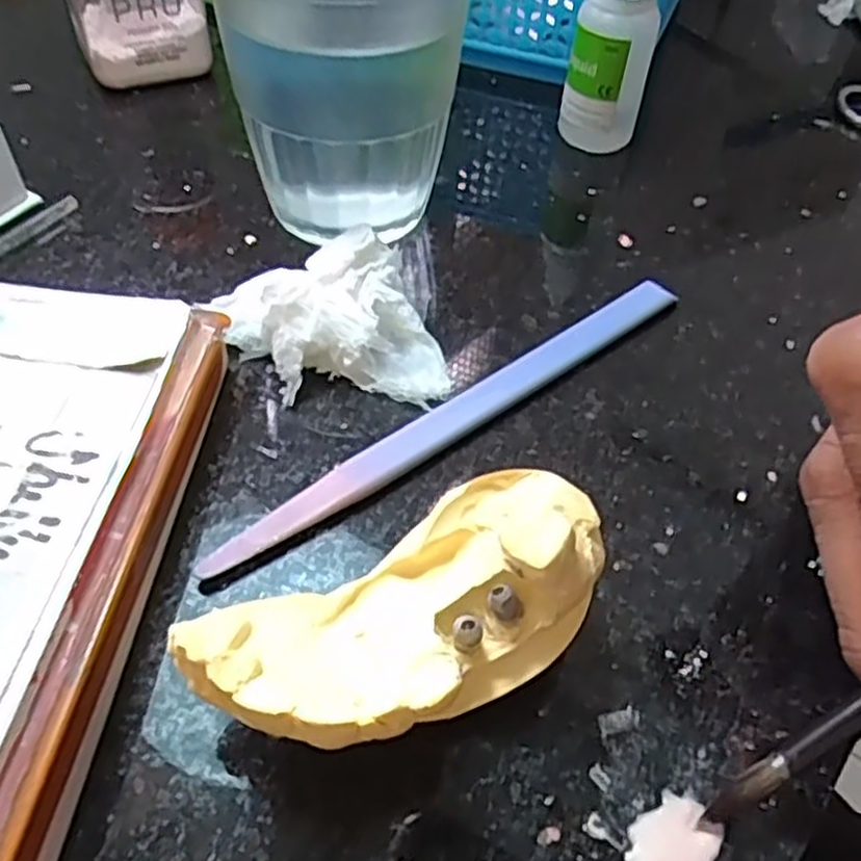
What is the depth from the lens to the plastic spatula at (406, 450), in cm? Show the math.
Edge pixels: (194, 575), (669, 292)
Actual size across the line of sight ≈ 12.7 cm
Size in pixels = √((669 - 194)² + (575 - 292)²) = 553 px
Focal length ≈ 790 px
Distance from the camera = focal length × actual size / size in pixels = 790 × 12.7 / 553 = 18.1 cm
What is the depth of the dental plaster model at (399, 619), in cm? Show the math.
Edge pixels: (205, 701), (597, 509)
Actual size across the line of sight ≈ 7.1 cm
Size in pixels = √((597 - 205)² + (701 - 509)²) = 436 px
Distance from the camera = focal length × actual size / size in pixels = 790 × 7.1 / 436 = 12.9 cm
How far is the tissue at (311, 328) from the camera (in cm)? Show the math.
Edge pixels: (227, 344), (400, 260)
Actual size across the line of sight ≈ 4.5 cm
Size in pixels = √((400 - 227)² + (344 - 260)²) = 192 px
Distance from the camera = focal length × actual size / size in pixels = 790 × 4.5 / 192 = 18.5 cm
